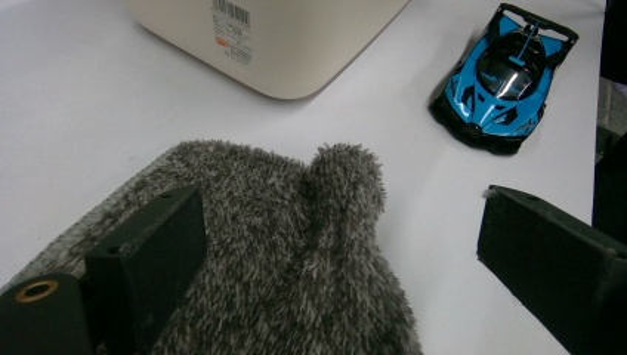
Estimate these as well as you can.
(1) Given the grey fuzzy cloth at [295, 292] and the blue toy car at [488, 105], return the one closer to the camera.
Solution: grey fuzzy cloth
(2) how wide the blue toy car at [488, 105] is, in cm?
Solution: 6.5
